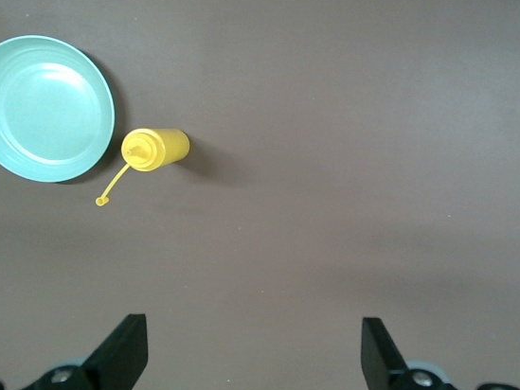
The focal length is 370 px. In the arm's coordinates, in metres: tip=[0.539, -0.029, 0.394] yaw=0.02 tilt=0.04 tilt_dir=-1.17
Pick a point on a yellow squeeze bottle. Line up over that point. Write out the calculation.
Yellow squeeze bottle: at (148, 148)
Where the gripper would land: (268, 193)
Error right in the image ≈ -0.128 m
Error up in the image ≈ 0.073 m
Image right, in the arm's axes = (cos(yaw), sin(yaw)) = (cos(0.02), sin(0.02)) = (1.000, 0.020)
Image up, in the arm's axes = (-sin(yaw), cos(yaw)) = (-0.020, 1.000)
Move = error right × image right + error up × image up = -0.128 × (1.000, 0.020) + 0.073 × (-0.020, 1.000) = (-0.129, 0.070) m
Goal = tip + move = (0.539, -0.029) + (-0.129, 0.070) = (0.410, 0.041) m
Distance to move = √((-0.129)² + 0.070²) = 0.147 m
Lined up to begin with (within 0.02 m)? 0.147 ≥ 0.02, so no
